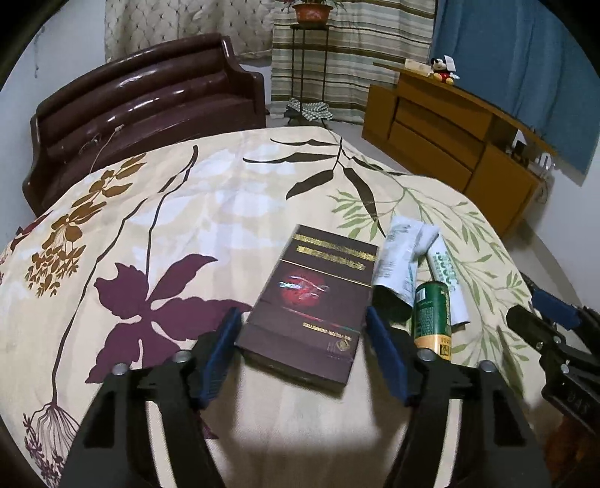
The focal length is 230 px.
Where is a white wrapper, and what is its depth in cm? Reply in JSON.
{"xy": [442, 268], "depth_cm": 14.6}
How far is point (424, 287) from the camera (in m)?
0.125
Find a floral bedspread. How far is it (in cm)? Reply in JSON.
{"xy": [138, 261], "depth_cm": 14.6}
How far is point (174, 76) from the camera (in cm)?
123.2
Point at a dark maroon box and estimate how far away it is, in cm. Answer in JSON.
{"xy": [303, 327], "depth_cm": 10.4}
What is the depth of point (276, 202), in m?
0.192
